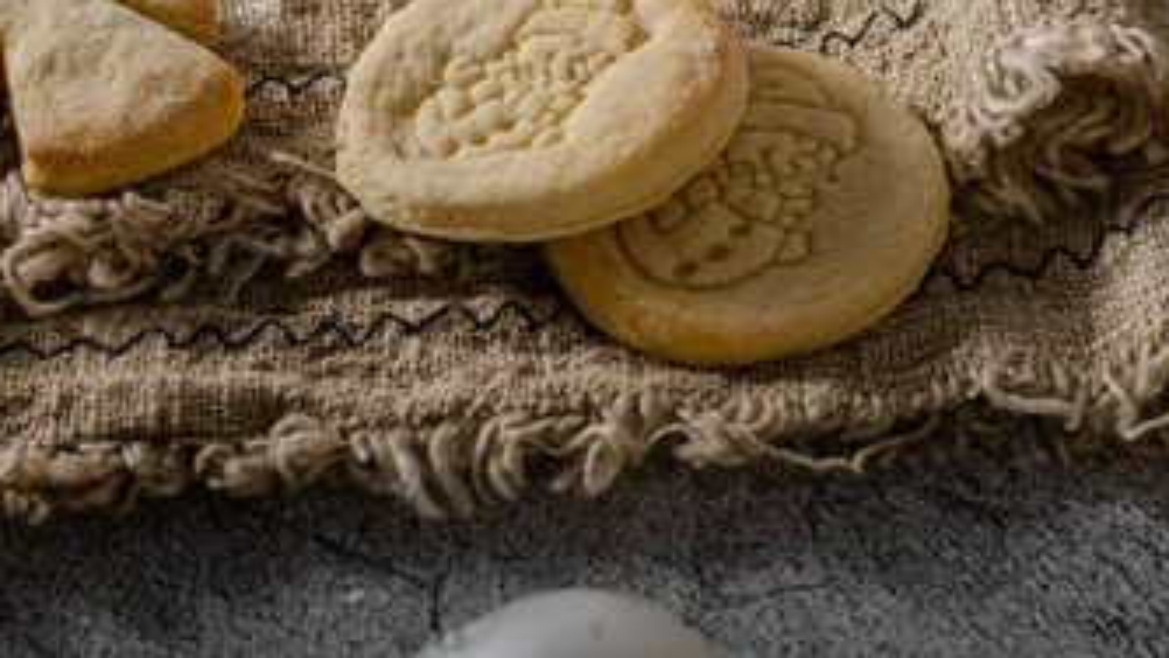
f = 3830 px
> How far from the camera would you say the cookie on burlap at (540, 99) is?
60.5 cm
